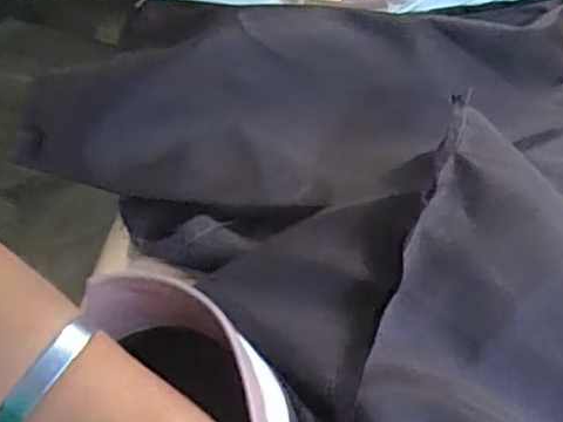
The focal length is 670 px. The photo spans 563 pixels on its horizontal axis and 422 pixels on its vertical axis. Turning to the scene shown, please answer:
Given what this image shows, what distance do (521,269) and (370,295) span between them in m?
0.09

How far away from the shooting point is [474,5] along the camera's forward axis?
0.58 meters

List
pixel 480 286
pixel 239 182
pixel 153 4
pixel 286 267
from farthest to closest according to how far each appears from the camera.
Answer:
pixel 153 4, pixel 239 182, pixel 286 267, pixel 480 286

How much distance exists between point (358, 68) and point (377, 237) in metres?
0.18

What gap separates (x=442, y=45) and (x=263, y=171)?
197 millimetres

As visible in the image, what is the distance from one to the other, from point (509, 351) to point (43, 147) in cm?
33.7

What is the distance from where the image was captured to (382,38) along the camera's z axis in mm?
532

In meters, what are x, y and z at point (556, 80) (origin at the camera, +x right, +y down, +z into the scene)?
(0.242, -0.115, 0.567)

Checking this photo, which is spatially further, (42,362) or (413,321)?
(413,321)

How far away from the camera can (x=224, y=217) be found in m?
0.46

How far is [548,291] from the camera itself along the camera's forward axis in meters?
0.35

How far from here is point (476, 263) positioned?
36.4 centimetres

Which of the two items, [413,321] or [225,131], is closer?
[413,321]

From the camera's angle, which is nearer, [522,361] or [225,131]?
[522,361]

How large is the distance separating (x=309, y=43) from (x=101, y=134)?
172 millimetres

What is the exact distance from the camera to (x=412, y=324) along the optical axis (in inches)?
13.64

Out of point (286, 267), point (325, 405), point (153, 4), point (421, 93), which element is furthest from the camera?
point (153, 4)

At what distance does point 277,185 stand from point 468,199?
0.14 m

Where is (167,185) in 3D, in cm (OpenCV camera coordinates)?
(-7.7, -1.8, 46.3)

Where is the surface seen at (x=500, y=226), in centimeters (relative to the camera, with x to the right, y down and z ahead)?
(12.6, 0.9, 37.8)

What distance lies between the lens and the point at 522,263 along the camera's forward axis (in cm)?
36.0

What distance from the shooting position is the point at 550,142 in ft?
1.73

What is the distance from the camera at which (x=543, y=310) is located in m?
0.34
